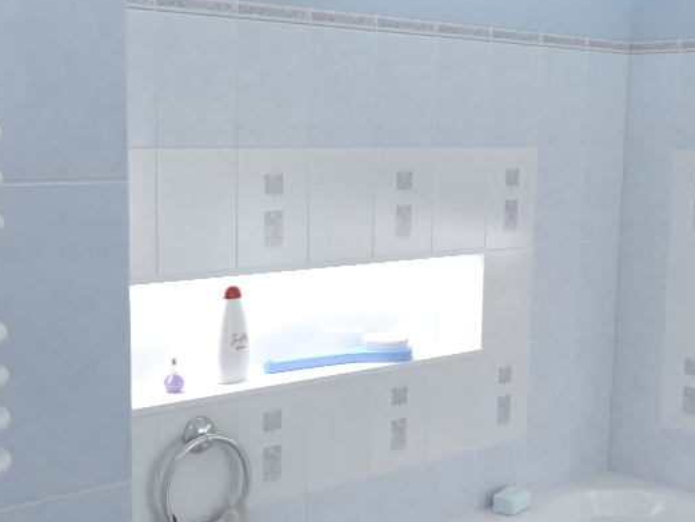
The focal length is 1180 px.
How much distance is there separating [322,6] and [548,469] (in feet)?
6.20

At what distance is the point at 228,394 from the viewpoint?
10.5 ft

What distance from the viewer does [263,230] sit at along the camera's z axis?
3239 mm

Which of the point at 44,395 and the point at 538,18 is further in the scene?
the point at 538,18

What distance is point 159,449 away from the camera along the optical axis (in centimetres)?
307

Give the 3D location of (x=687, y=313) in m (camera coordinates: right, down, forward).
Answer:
(1.21, 0.19, 4.18)

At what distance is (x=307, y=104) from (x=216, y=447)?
3.20 feet

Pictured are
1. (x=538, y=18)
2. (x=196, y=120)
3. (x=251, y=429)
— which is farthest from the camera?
(x=538, y=18)

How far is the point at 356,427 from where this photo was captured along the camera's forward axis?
3550 millimetres

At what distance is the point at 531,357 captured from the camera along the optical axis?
409cm

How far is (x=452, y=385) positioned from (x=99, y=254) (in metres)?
2.67

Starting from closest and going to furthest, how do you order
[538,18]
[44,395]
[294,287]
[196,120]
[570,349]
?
[44,395] → [196,120] → [294,287] → [538,18] → [570,349]

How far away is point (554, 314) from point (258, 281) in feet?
3.94

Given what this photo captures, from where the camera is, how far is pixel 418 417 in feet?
12.2

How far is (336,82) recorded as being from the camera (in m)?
3.37

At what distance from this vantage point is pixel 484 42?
3776 millimetres

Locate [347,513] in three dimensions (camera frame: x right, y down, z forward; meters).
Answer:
(0.00, 0.76, 3.56)

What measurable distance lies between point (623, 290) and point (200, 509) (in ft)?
6.38

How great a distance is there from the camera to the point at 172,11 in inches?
117

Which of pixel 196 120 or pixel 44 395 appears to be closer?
pixel 44 395

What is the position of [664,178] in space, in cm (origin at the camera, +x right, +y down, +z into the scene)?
(113, -29, 422)

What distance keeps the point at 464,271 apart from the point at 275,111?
3.32ft

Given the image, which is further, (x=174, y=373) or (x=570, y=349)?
(x=570, y=349)
